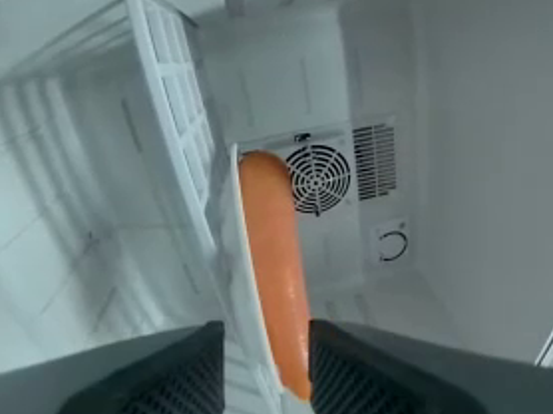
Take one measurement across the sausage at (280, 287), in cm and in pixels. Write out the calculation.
True span ≈ 16.4 cm
Opposite edges: (260, 152), (296, 395)
Span in pixels = √((296 − 260)² + (395 − 152)²) = 246 px
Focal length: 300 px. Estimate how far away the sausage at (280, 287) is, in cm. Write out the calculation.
Depth = focal length × true span / span in pixels = 300 × 16.4 / 246 = 20.0 cm
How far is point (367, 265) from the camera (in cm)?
38.0
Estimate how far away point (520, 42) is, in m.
0.16
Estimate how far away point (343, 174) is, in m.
0.33
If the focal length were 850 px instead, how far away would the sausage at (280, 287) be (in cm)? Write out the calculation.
Depth = focal length × true span / span in pixels = 850 × 16.4 / 246 = 56.7 cm
